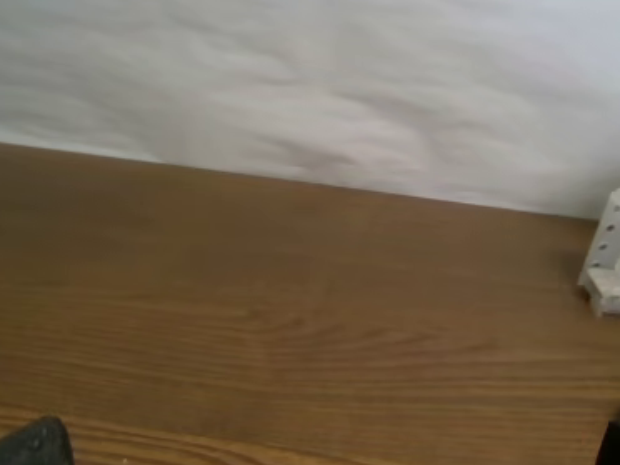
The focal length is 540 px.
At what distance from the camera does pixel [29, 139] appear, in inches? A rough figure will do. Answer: The depth is 27 in.
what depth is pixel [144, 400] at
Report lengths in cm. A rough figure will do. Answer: 33 cm or so.
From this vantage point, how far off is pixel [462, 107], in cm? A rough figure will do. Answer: Around 58 cm.
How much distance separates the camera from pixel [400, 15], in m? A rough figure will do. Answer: I'd say 0.55 m.
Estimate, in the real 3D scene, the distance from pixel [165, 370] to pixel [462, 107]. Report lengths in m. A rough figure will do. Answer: I'd say 0.41 m.
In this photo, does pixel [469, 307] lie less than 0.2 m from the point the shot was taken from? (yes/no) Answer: No
